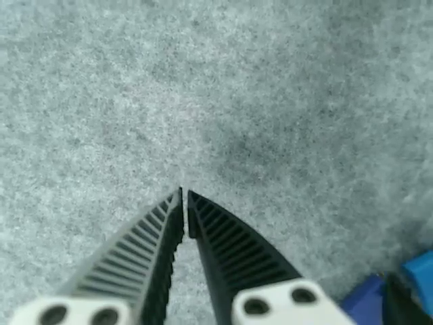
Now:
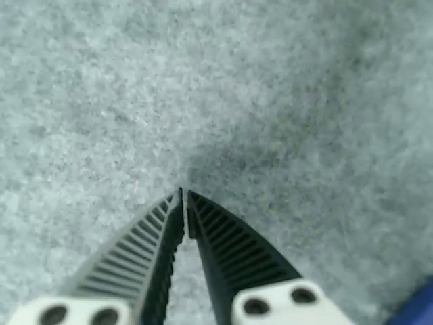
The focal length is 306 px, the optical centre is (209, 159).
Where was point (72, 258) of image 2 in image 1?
[90, 244]
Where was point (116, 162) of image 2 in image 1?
[133, 170]
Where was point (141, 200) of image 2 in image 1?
[150, 202]
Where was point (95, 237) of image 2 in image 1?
[110, 229]
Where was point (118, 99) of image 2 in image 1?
[140, 123]
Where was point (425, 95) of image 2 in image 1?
[370, 140]
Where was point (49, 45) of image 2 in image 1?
[91, 78]
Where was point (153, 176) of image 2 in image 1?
[162, 184]
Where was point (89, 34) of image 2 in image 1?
[124, 73]
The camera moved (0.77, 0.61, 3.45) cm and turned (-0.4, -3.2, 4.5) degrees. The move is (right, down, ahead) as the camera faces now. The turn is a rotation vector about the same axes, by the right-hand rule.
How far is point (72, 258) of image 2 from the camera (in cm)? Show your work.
In image 1: (90, 244)
Lens distortion: small
Without the rotation = (90, 244) rotated by (0.4, 3.2, -4.5) degrees = (116, 248)
Parallax in x = 116 - 72 = 44 px
Pixels from centre = 116 - 209 = -93 px
Depth = (focal length · move right - pixels from centre · move ahead) / parallax = (306 · 0.77 - (-93) · 3.45) / 44 = (235.62 - (-320.85)) / 44 = 556.47 / 44 = 12.6 cm
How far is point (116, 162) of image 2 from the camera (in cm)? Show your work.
In image 1: (133, 170)
Lens distortion: small
Without the rotation = (133, 170) rotated by (0.4, 3.2, -4.5) degrees = (152, 173)
Parallax in x = 152 - 116 = 36 px
Pixels from centre = 152 - 209 = -57 px
Depth = (focal length · move right - pixels from centre · move ahead) / parallax = (306 · 0.77 - (-57) · 3.45) / 36 = (235.62 - (-196.65)) / 36 = 432.27 / 36 = 12.0 cm
